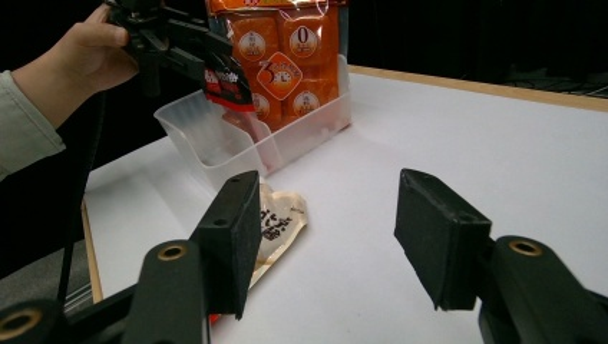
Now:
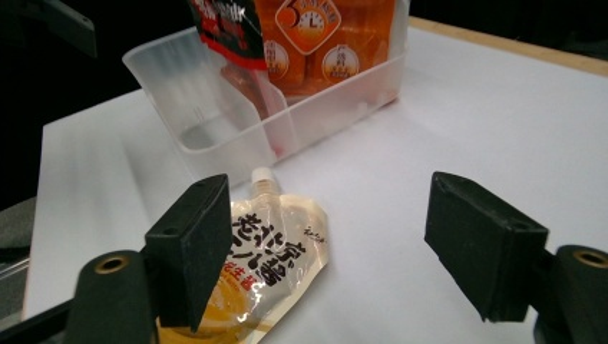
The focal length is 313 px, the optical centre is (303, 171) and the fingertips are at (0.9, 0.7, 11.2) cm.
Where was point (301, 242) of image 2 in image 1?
[289, 216]
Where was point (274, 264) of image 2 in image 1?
[272, 229]
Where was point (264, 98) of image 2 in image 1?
[255, 130]
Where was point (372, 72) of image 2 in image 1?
[327, 106]
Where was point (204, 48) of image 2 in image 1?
[208, 103]
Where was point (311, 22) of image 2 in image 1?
[282, 78]
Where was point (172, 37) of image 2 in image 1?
[185, 98]
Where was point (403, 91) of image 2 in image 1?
[354, 118]
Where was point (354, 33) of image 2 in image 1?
[313, 82]
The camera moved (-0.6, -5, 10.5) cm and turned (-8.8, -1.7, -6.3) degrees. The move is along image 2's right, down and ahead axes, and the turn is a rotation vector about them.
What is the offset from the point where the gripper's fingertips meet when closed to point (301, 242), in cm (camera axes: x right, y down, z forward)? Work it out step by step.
Same point in image 1: (289, 216)
Lens distortion: small
Without the rotation = (289, 216) rotated by (8.8, 1.7, 6.3) degrees = (296, 166)
Disparity in y = 166 - 242 = -76 px
Pixels from centre = 166 - 171 = -5 px
Depth = (focal length * move down - pixels from centre * move ahead) / disparity = (313 * (-5) - (-5) * 10.5) / (-76) = (-1565 - (-52.5)) / (-76) = -1512.5 / (-76) = 19.9 cm
Right of the camera = (x - centre x) * depth / focal length = (301 - 303) * 19.9 / 313 = -0.1 cm
Down from the camera = (y - centre y) * depth / focal length = (242 - 171) * 19.9 / 313 = 4.5 cm
From the fingertips = (right, down, depth) - fingertips = (-0.1, 4.5, 19.9) - (0.9, 0.7, 11.2) = (-1.0, 3.8, 8.7) cm
Between the fingers? no
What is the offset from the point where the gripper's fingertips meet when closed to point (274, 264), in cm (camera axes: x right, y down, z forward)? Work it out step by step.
Same point in image 1: (272, 229)
Lens distortion: small
Without the rotation = (272, 229) rotated by (8.8, 1.7, 6.3) degrees = (278, 177)
Disparity in y = 177 - 264 = -87 px
Pixels from centre = 177 - 171 = 6 px
Depth = (focal length * move down - pixels from centre * move ahead) / disparity = (313 * (-5) - 6 * 10.5) / (-87) = (-1565 - 63) / (-87) = -1628 / (-87) = 18.7 cm
Right of the camera = (x - centre x) * depth / focal length = (274 - 303) * 18.7 / 313 = -1.7 cm
Down from the camera = (y - centre y) * depth / focal length = (264 - 171) * 18.7 / 313 = 5.6 cm
From the fingertips = (right, down, depth) - fingertips = (-1.7, 5.6, 18.7) - (0.9, 0.7, 11.2) = (-2.6, 4.9, 7.5) cm
Between the fingers? no
